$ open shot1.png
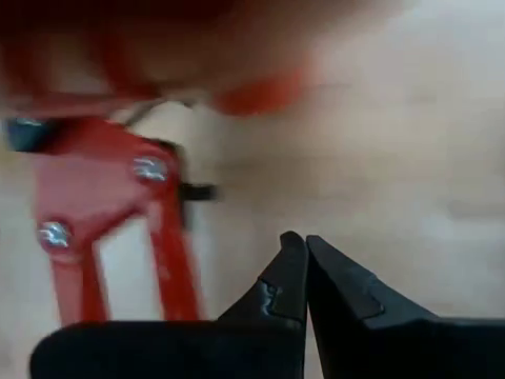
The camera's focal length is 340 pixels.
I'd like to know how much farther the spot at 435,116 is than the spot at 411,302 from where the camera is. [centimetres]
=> ~5.9 cm
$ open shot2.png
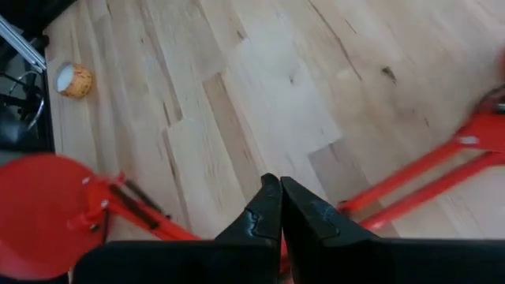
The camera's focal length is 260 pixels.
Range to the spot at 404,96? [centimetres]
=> ~25.4 cm
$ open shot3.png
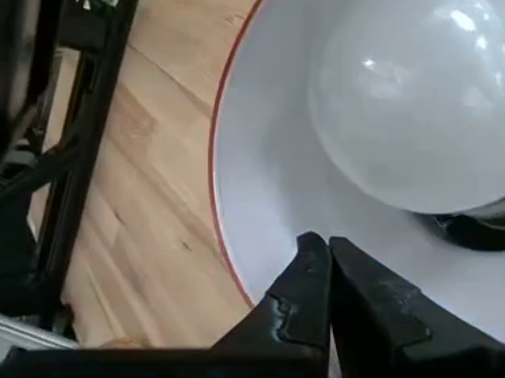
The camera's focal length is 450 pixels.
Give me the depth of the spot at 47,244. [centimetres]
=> ~62.2 cm
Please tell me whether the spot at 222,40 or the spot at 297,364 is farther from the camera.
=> The spot at 222,40
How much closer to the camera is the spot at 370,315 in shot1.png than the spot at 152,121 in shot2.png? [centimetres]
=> 32.1 cm
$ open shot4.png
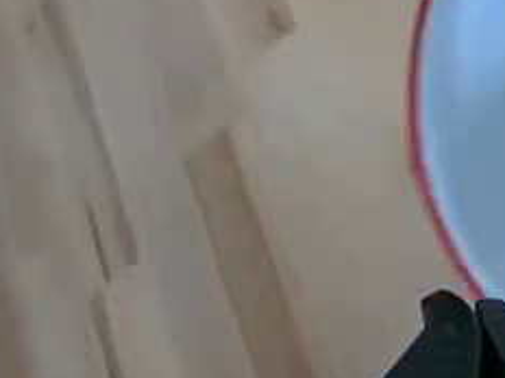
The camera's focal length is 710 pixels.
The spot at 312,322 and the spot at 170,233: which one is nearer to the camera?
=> The spot at 312,322
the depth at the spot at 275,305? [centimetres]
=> ~32.1 cm
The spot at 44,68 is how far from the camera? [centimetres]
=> ~45.4 cm
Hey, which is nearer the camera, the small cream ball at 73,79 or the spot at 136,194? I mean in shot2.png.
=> The spot at 136,194
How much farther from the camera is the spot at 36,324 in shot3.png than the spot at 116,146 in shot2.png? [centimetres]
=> 20.6 cm
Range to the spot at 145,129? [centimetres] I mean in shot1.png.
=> ~15.9 cm
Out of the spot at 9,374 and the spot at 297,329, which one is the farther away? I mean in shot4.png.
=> The spot at 9,374
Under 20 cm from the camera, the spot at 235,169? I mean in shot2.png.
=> No
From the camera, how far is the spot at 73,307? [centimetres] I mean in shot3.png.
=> ~59.4 cm
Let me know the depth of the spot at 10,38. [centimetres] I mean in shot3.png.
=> ~7.5 cm
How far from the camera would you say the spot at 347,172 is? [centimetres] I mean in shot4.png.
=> ~30.7 cm
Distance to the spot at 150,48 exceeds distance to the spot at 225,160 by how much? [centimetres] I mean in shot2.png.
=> ~9.5 cm
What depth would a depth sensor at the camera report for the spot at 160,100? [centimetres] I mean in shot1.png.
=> ~15.8 cm
